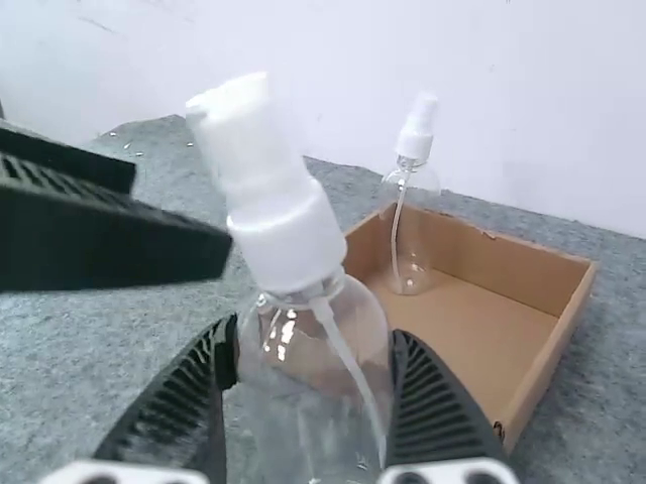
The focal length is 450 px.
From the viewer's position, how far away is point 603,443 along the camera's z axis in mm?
249

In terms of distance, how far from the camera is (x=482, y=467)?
7.7 cm

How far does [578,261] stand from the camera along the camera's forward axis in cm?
30.4

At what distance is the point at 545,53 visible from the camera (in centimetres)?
42.4

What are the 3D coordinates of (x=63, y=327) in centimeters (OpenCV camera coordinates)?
(-18.6, 5.9, 31.7)

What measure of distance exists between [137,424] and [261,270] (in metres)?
0.04

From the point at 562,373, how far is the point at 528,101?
28.3 cm

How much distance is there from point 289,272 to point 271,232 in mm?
10

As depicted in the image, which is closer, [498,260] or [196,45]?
[498,260]

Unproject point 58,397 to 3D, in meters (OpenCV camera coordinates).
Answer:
(-0.162, 0.092, 0.270)

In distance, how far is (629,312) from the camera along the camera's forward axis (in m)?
0.33

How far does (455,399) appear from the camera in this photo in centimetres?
9.4

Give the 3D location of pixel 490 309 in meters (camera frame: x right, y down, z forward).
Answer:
(0.119, 0.050, 0.342)

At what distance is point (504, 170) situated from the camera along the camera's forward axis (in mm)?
500

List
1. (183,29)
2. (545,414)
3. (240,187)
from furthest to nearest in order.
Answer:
1. (183,29)
2. (545,414)
3. (240,187)

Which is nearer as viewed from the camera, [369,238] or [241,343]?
[241,343]

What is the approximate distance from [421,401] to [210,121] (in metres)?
0.07

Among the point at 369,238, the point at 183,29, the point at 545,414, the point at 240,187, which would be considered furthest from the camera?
the point at 183,29

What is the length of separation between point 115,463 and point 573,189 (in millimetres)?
495

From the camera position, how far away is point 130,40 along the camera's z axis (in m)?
0.72

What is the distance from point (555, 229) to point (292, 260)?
0.41 metres

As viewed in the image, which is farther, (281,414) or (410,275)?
(410,275)

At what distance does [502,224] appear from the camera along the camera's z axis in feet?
1.51
